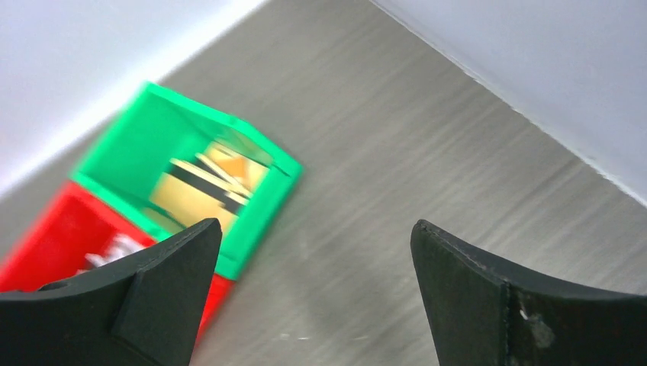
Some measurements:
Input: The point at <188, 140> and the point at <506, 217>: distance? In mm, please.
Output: 326
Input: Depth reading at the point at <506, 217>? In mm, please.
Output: 278
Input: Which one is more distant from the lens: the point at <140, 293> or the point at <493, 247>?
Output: point at <493, 247>
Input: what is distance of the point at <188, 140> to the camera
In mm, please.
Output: 367
